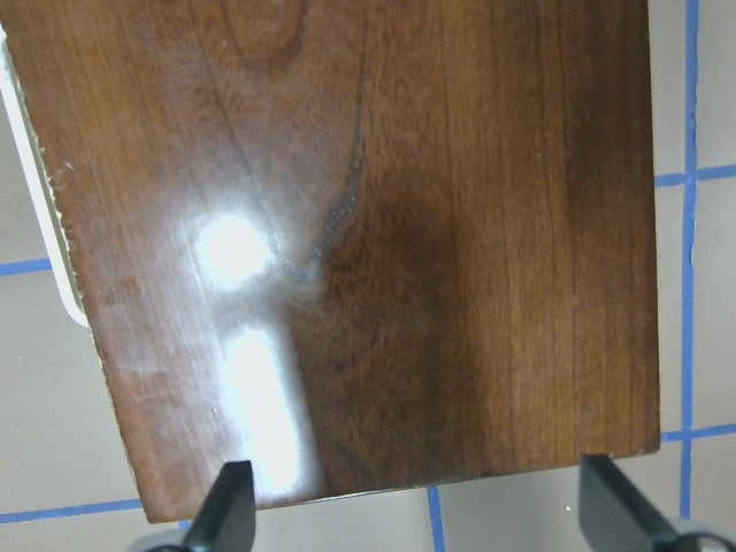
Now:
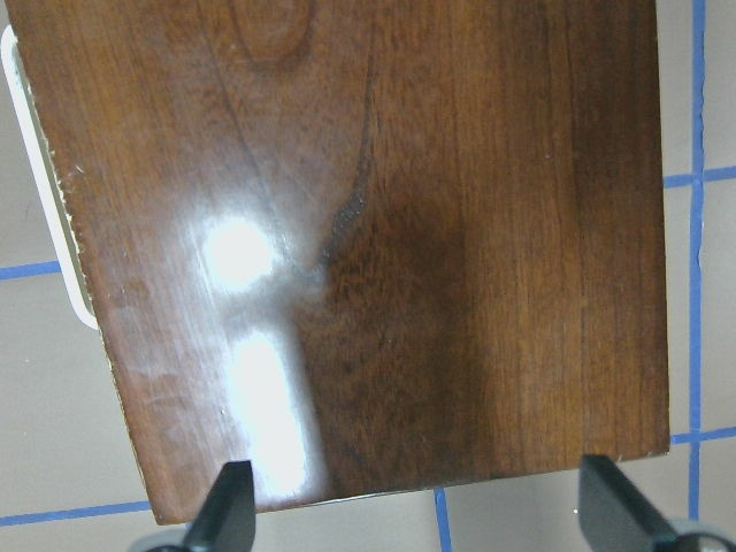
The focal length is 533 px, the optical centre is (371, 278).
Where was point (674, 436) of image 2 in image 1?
[666, 434]
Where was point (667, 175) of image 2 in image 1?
[659, 174]
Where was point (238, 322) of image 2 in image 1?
[230, 320]
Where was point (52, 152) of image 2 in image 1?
[41, 148]
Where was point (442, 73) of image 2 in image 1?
[434, 70]
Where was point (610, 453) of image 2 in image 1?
[602, 452]
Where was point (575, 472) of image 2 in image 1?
[568, 470]
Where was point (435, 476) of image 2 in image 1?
[426, 474]
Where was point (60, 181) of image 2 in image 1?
[50, 177]
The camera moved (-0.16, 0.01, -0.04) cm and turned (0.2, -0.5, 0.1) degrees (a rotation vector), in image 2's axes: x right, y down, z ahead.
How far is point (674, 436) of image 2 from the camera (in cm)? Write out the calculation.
Match in image 1: (666, 434)
Lens distortion: small
Corrected for the turn = (666, 434) rotated by (-0.2, 0.5, -0.1) degrees = (673, 436)
Parallax in x = 673 − 674 = -1 px, too small to triangulate
Depth ≈ 49.6 cm
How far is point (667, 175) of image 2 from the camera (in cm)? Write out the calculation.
Match in image 1: (659, 174)
Lens distortion: small
Corrected for the turn = (659, 174) rotated by (-0.2, 0.5, -0.1) degrees = (665, 175)
Parallax in x = 665 − 667 = -2 px, too small to triangulate
Depth ≈ 44.0 cm
